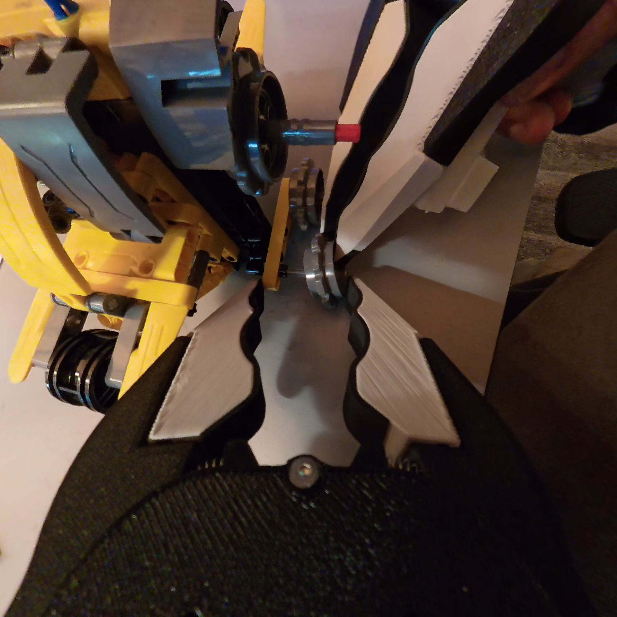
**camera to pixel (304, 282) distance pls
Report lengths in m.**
about 0.162 m

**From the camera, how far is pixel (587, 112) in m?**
about 0.130 m

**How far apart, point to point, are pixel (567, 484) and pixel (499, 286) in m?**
about 0.089 m

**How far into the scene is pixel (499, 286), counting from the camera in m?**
about 0.140 m

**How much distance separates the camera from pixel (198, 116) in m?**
about 0.066 m

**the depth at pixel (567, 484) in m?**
about 0.095 m

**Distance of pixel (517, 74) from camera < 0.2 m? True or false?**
true

